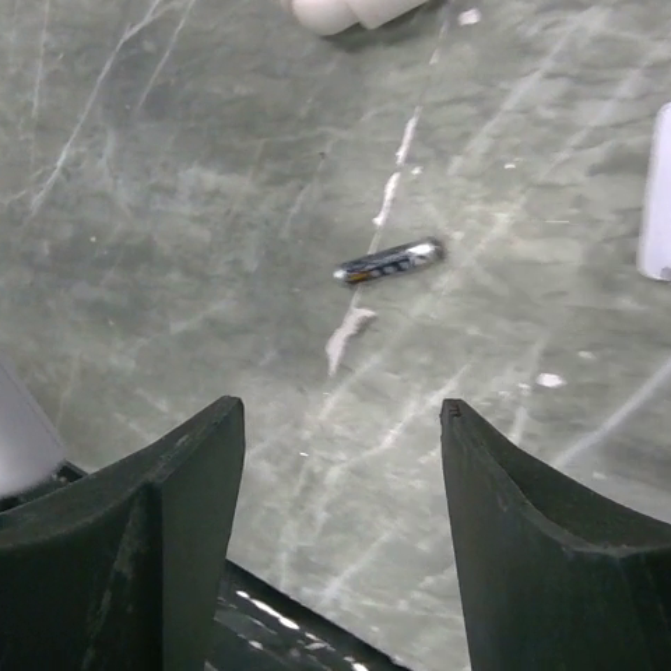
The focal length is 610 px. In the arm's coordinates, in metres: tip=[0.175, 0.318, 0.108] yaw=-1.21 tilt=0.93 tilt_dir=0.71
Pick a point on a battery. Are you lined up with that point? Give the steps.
Battery: pixel (406, 257)
Spot straight below the gripper: (452, 375)
Offset right in the image ≈ -0.017 m
Offset up in the image ≈ 0.046 m
Image right, in the arm's axes = (cos(yaw), sin(yaw)) = (cos(-1.21), sin(-1.21)) = (0.353, -0.936)
Image up, in the arm's axes = (-sin(yaw), cos(yaw)) = (0.936, 0.353)
Move = offset right × image right + offset up × image up = -0.017 × (0.353, -0.936) + 0.046 × (0.936, 0.353) = (0.037, 0.032) m
Goal = tip + move = (0.175, 0.318) + (0.037, 0.032) = (0.212, 0.350) m
Length of the move = √(0.037² + 0.032²) = 0.049 m
Lined up (within 0.02 m)? 0.049 ≥ 0.02, so no
